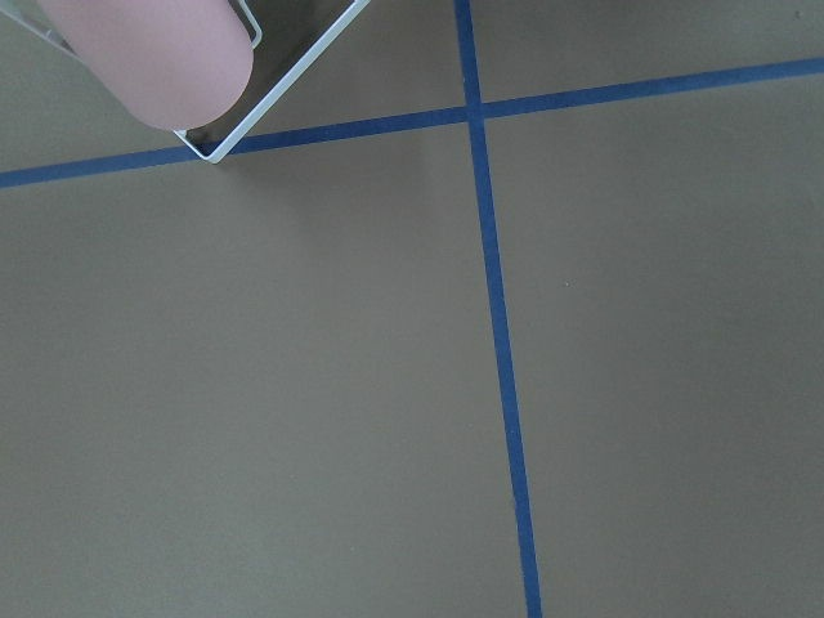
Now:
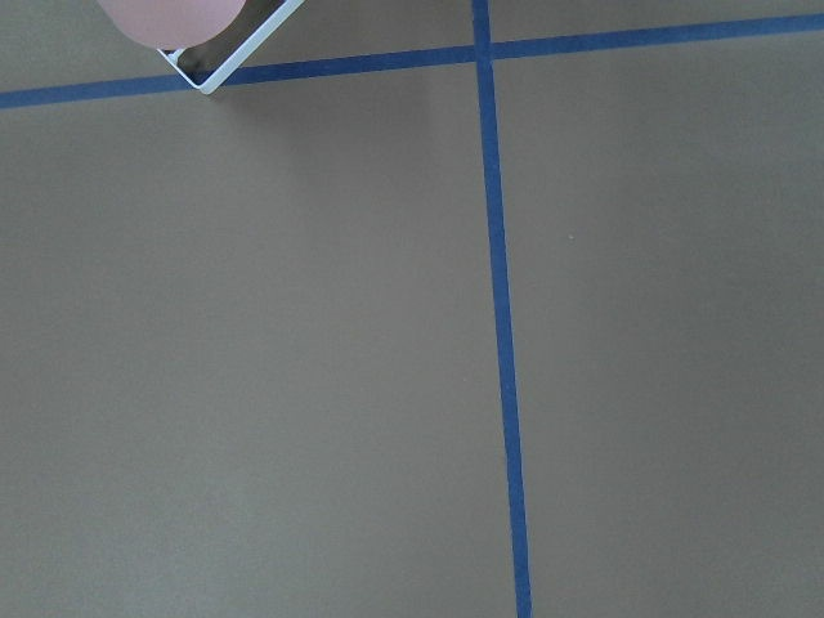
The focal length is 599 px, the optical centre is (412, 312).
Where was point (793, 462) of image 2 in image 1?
[799, 496]
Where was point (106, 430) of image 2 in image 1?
[127, 486]
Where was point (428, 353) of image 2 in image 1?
[434, 401]
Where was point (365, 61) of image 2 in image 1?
[362, 125]
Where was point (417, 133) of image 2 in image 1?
[415, 191]
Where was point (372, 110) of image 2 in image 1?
[371, 171]
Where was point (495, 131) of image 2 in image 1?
[489, 186]
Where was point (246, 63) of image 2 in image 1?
[251, 133]
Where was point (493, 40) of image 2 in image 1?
[484, 101]
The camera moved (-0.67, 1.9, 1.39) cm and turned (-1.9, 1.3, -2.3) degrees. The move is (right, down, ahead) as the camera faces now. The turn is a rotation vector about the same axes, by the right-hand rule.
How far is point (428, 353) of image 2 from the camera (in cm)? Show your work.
Match in image 1: (434, 401)
Lens distortion: small
With the camera's turn undone = (434, 401) rotated by (1.9, -1.3, 2.3) degrees = (417, 381)
Shift in y = 381 - 353 = 28 px
Pixels from centre = 381 - 312 = 69 px
Depth = (focal length * move down - pixels from centre * move ahead) / shift = (599 * 1.9 - 69 * 1.39) / 28 = (1138.1 - 95.91) / 28 = 1042.19 / 28 = 37.2 cm
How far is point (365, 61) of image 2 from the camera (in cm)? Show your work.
Match in image 1: (362, 125)
Lens distortion: small
With the camera's turn undone = (362, 125) rotated by (1.9, -1.3, 2.3) degrees = (356, 100)
Shift in y = 100 - 61 = 39 px
Pixels from centre = 100 - 312 = -212 px
Depth = (focal length * move down - pixels from centre * move ahead) / shift = (599 * 1.9 - (-212) * 1.39) / 39 = (1138.1 - (-294.68)) / 39 = 1432.78 / 39 = 36.7 cm
